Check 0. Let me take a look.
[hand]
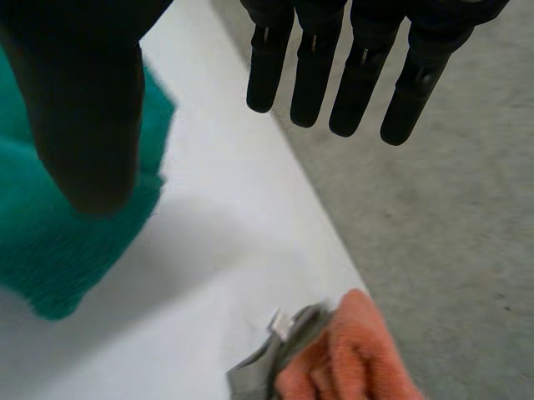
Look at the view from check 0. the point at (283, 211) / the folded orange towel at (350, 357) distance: 31.1 cm
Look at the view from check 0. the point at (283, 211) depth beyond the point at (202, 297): 22.0 cm
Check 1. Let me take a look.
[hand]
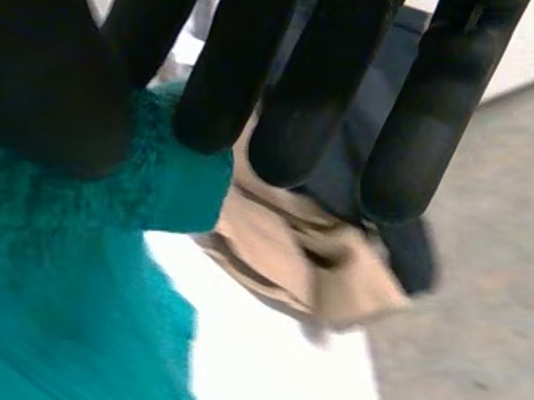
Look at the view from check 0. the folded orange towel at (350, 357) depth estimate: 22.8 cm
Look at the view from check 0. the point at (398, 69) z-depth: 59.1 cm
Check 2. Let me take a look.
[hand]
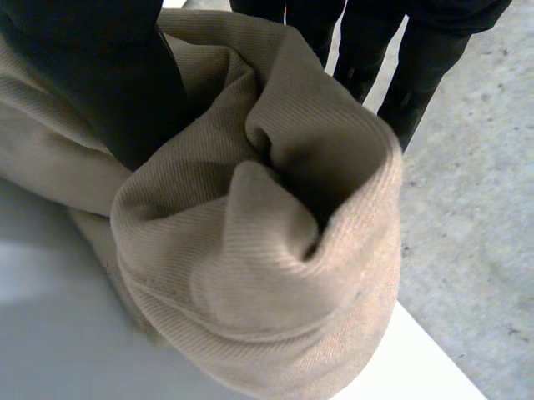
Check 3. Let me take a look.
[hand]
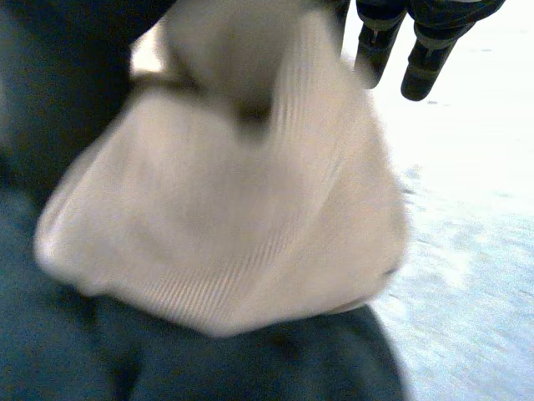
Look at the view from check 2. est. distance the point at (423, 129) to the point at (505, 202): 18.0 cm
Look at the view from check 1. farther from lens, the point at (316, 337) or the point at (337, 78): The point at (316, 337)
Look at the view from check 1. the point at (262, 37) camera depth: 13.1 cm
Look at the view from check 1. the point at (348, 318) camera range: 42.8 cm
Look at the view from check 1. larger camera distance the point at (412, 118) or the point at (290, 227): The point at (290, 227)
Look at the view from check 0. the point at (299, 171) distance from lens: 68.3 cm
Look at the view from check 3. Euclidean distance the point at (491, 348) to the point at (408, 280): 15.5 cm
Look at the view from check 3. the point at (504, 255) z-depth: 49.4 cm
